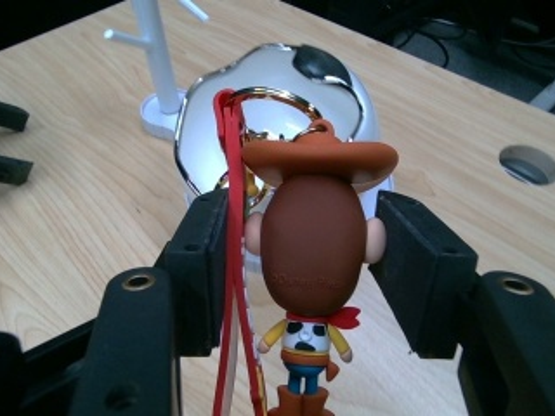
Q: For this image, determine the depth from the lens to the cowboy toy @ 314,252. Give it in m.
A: Around 0.087 meters.
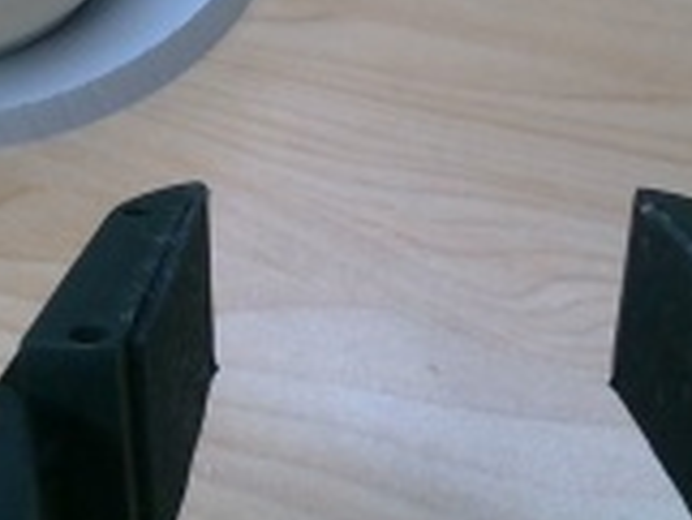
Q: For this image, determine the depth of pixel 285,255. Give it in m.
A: Around 0.247 meters.
